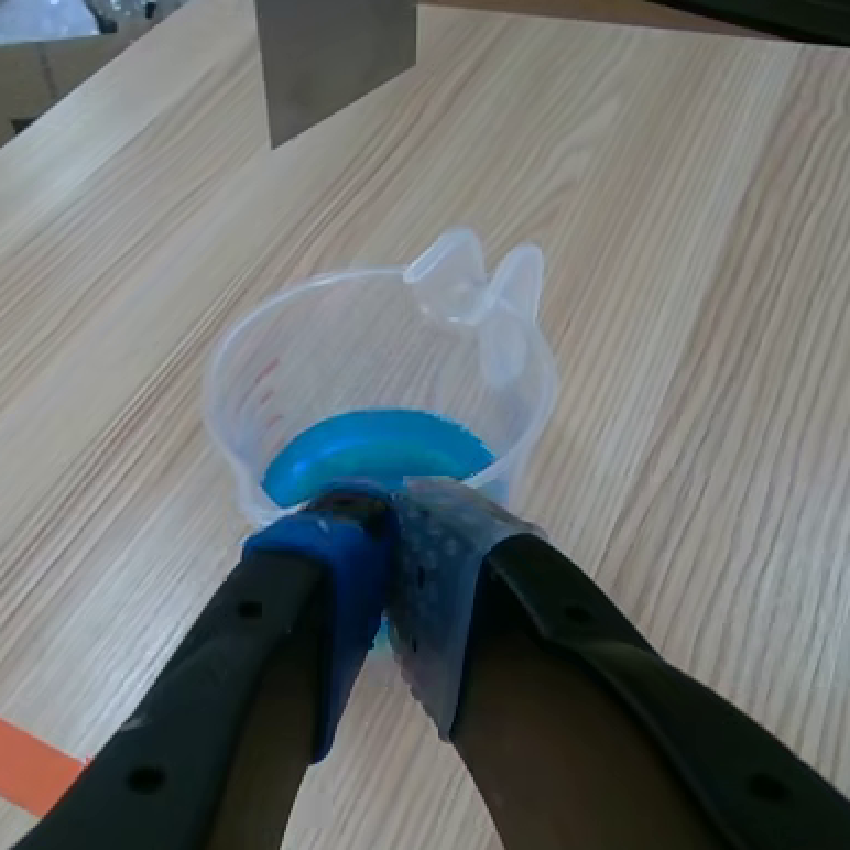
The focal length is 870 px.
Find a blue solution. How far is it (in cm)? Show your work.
Position in the image: (388, 445)
Endpoints: (268, 466), (475, 434)
Span in pixels = sqrt((475 - 268)^2 + (466 - 434)^2) = 209 px
True span: about 6.9 cm
Distance from the camera = focal length * true span / span in pixels = 870 * 6.9 / 209 = 28.7 cm
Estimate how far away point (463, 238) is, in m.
0.268
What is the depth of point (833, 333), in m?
0.343
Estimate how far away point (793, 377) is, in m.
0.331
